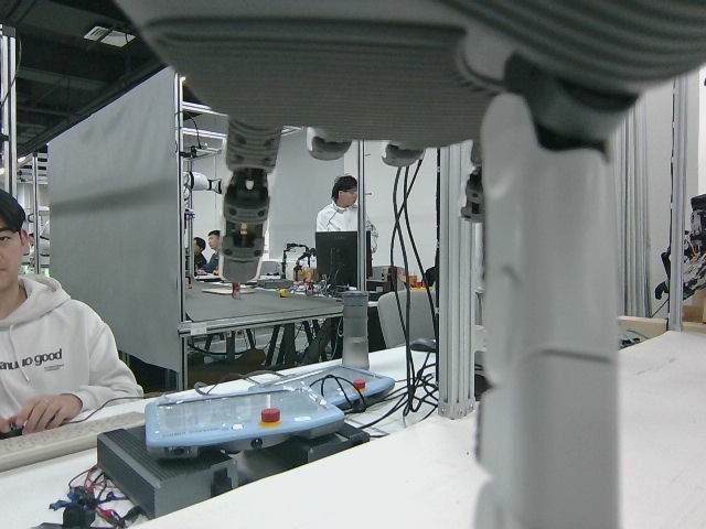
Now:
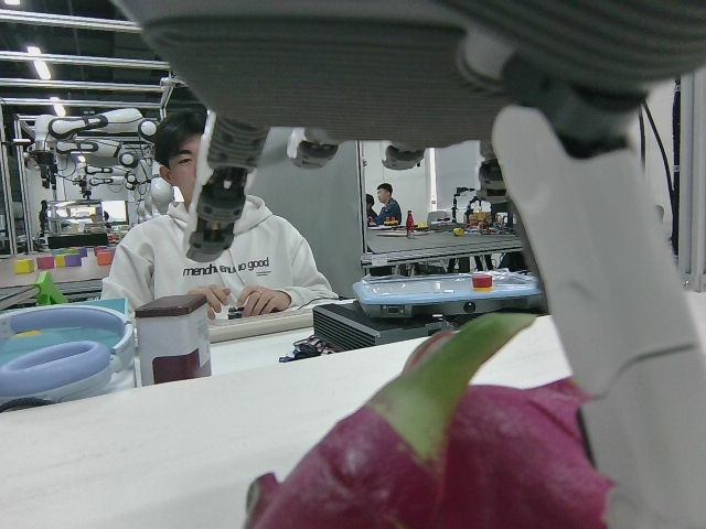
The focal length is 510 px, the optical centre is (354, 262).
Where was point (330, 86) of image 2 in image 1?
on the gripper
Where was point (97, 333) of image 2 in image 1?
out of view
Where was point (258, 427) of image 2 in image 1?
out of view
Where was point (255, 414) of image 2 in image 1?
out of view
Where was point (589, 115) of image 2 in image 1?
on the gripper
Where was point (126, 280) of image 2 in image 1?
out of view
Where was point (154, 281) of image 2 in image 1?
out of view
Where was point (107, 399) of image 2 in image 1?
out of view
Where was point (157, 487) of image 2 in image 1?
out of view
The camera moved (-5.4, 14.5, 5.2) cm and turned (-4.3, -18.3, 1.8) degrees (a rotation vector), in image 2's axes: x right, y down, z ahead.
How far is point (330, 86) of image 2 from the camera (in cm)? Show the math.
In image 1: it moves with the camera, so can't triangulate
Depth by eye ≈ 9.6 cm
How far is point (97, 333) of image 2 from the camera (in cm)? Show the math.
In image 1: out of view, so can't triangulate
Depth by eye ≈ 59.3 cm
